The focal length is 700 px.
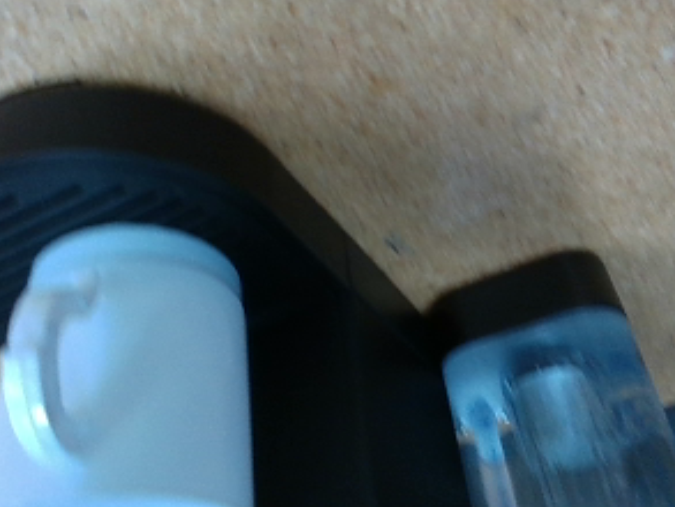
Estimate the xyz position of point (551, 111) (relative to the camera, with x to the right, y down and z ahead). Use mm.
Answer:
(68, -45, 225)

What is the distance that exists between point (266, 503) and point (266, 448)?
0.69 inches

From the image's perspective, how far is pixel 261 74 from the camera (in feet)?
0.662

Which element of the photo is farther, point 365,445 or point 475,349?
point 475,349

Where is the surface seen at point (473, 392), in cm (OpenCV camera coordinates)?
(5.6, 5.7, 28.8)

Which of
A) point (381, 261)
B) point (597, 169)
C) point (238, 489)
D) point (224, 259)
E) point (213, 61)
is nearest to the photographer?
point (238, 489)

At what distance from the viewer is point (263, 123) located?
0.217 meters

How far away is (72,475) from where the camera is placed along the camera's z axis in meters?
0.156

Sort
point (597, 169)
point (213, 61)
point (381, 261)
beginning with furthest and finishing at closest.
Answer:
point (381, 261)
point (597, 169)
point (213, 61)

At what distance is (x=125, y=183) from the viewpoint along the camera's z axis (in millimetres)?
191

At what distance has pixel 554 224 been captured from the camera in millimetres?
274

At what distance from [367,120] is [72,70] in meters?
0.086

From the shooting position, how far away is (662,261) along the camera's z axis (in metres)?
0.304

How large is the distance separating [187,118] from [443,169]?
3.52 inches

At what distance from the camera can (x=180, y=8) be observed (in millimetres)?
183

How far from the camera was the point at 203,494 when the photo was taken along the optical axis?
16.3cm

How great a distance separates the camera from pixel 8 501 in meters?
0.157

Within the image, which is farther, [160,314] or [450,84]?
[450,84]

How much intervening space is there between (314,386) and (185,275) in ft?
0.191

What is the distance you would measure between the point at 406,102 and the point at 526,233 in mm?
90

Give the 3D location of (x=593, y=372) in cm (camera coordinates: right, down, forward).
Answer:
(10.0, 4.6, 27.5)

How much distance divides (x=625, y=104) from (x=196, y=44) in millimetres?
135

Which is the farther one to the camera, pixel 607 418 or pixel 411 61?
pixel 607 418
